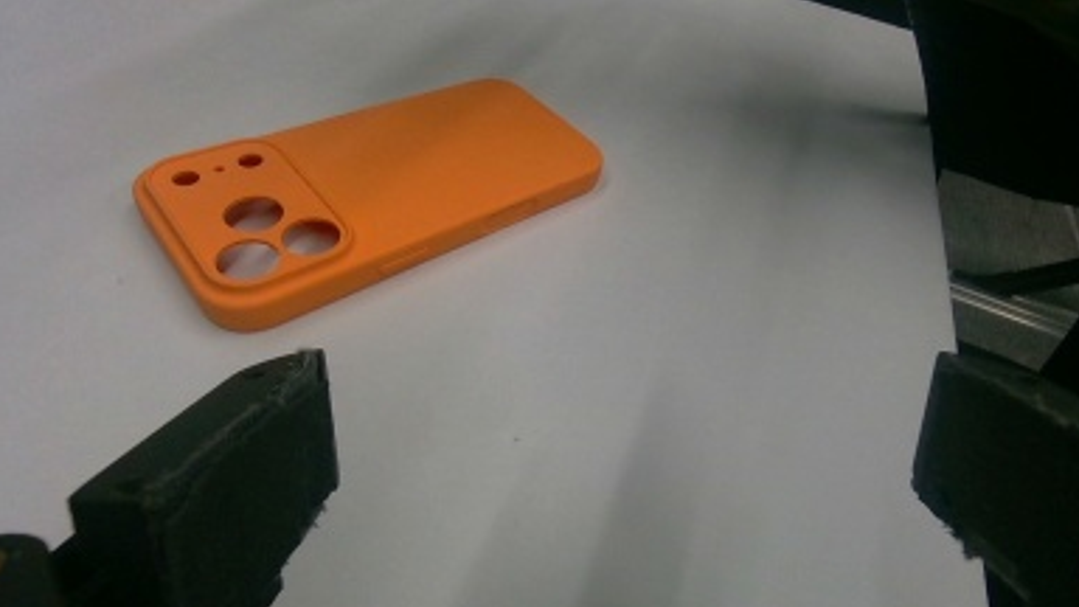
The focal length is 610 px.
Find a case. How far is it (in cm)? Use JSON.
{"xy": [383, 195], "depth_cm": 20.5}
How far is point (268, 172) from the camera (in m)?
0.199
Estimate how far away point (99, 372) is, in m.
0.160
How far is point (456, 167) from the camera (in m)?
0.221
